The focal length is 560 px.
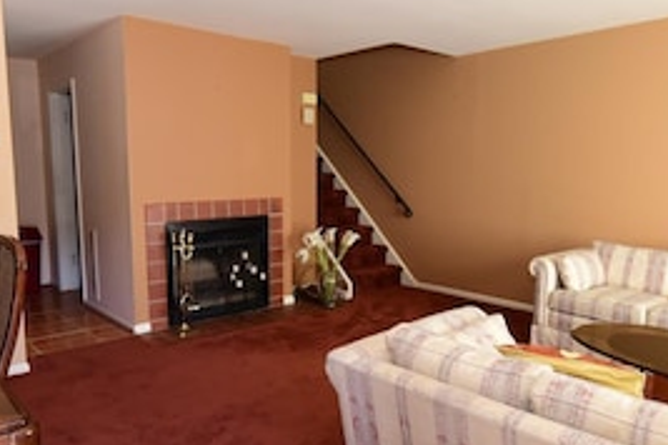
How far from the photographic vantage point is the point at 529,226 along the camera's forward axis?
15.5ft

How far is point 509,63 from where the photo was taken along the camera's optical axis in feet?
15.6

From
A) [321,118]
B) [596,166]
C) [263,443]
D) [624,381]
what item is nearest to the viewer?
[624,381]

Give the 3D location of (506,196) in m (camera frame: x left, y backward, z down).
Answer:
(-1.52, -4.87, -0.22)

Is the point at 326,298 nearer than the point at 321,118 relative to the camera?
Yes

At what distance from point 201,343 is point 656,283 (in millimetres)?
3122

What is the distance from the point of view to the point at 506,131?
190 inches

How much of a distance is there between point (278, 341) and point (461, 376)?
2.53 meters

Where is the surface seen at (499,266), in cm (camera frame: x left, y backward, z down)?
(-149, -498, 40)

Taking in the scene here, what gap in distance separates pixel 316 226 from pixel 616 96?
288 centimetres

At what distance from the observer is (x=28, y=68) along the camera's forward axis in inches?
220

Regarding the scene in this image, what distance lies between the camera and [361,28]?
428cm

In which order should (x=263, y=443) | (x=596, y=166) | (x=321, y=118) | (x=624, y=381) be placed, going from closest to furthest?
(x=624, y=381) < (x=263, y=443) < (x=596, y=166) < (x=321, y=118)

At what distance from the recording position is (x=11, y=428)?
118 cm

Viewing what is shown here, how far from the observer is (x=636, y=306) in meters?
3.39

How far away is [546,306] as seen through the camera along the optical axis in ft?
12.4

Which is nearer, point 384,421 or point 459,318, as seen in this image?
point 384,421

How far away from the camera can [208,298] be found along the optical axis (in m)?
4.53

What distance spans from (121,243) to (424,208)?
2.85 meters

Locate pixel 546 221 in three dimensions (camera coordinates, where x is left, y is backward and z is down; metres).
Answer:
(-1.77, -4.61, 0.00)

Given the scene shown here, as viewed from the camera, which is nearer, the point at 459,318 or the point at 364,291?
the point at 459,318

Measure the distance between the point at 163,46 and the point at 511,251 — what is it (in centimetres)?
329

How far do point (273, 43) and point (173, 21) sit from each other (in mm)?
937
